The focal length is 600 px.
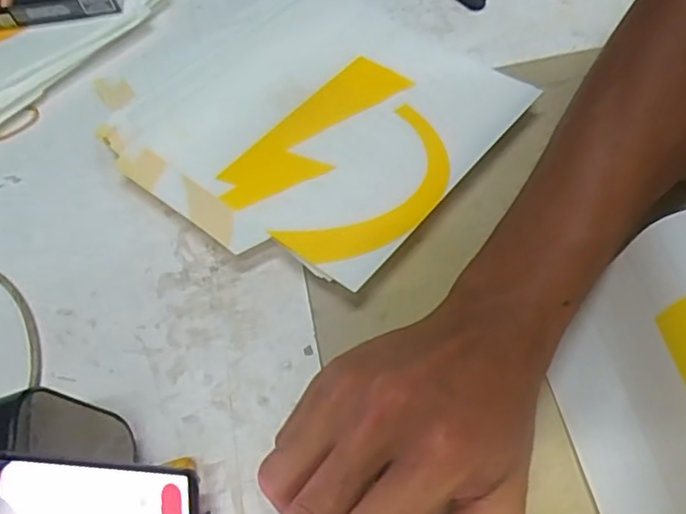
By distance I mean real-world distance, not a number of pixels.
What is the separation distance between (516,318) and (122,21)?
13.56 inches

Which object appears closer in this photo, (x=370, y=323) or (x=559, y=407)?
(x=559, y=407)

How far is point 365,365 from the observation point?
23.6cm

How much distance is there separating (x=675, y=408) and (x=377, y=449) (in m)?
0.125

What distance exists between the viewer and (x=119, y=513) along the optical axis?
8.93 inches

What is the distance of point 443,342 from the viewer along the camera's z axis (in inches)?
9.53

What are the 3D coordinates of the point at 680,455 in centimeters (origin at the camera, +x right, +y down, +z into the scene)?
(13.2, 7.7, 22.3)

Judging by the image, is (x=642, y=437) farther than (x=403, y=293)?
No

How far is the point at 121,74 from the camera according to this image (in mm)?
418

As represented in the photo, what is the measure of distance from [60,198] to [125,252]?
60 mm

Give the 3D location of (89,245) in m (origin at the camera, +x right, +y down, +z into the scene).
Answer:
(-0.142, -0.006, 0.359)

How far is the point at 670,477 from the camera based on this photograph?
0.223 meters

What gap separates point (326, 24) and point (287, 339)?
233mm

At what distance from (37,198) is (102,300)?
8.9cm

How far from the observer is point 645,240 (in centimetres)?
25.7

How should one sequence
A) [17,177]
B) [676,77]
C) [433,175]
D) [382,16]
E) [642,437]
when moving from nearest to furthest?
[642,437]
[676,77]
[433,175]
[17,177]
[382,16]

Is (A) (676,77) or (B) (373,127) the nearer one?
(A) (676,77)

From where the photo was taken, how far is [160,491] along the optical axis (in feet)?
0.798

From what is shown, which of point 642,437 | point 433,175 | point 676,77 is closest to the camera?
point 642,437

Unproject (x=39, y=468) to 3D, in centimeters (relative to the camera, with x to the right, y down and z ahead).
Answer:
(-9.9, 7.0, 21.0)

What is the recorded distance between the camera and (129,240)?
0.356 m

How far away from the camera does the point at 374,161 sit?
13.57 inches

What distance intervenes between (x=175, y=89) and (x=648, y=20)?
0.932 ft
